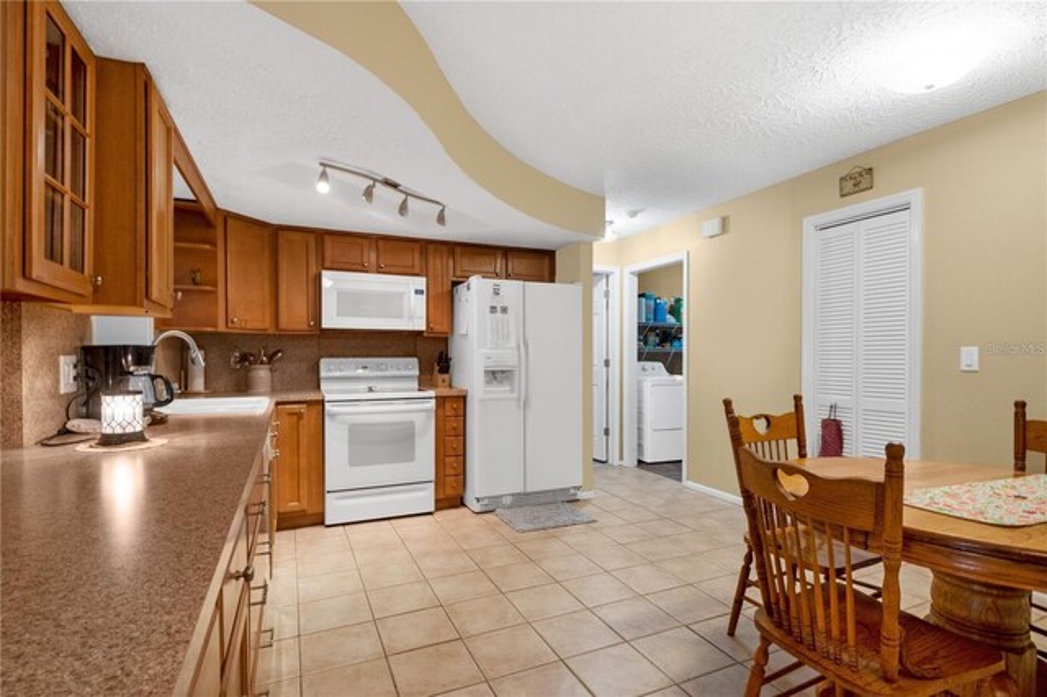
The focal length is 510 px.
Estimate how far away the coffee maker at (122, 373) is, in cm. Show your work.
Edge pixels: (81, 385), (173, 386)
Actual size ~ 35.0 cm
Size in pixels = sqrt((173 - 81)**2 + (386 - 385)**2) = 92 px
Distance = focal length * actual size / size in pixels = 510 * 35.0 / 92 = 194.0 cm
